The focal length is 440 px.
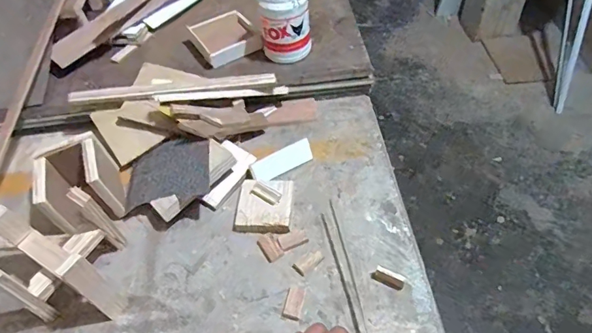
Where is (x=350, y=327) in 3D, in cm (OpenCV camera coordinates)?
(6.2, 18.3, 49.5)

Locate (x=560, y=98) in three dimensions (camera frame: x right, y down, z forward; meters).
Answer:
(1.127, -0.291, 1.854)

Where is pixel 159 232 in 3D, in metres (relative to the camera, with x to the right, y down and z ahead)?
(-0.186, 0.091, 0.594)

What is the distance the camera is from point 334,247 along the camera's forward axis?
0.562 m

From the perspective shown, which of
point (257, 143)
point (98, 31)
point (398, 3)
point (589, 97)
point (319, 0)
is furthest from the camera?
point (398, 3)

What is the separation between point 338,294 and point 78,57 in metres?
0.580

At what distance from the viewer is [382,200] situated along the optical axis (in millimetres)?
604

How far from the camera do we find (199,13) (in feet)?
2.776

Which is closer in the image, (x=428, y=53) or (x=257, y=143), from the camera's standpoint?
(x=257, y=143)

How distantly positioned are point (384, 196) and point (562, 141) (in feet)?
4.940

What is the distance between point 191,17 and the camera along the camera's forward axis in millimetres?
836

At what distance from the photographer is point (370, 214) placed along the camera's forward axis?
593 millimetres

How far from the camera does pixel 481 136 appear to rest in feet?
5.935

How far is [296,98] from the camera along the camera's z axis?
0.731 m

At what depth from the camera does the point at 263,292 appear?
52.8 cm

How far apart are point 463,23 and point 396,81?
567 mm

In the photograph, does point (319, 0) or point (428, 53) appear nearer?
point (319, 0)

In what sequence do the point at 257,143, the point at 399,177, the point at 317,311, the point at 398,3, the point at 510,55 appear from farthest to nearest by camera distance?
the point at 398,3
the point at 510,55
the point at 399,177
the point at 257,143
the point at 317,311

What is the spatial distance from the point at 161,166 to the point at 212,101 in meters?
0.125

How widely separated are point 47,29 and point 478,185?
1469mm

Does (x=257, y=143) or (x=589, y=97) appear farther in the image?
(x=589, y=97)

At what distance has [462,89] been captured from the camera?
200.4 cm

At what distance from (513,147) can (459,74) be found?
496mm
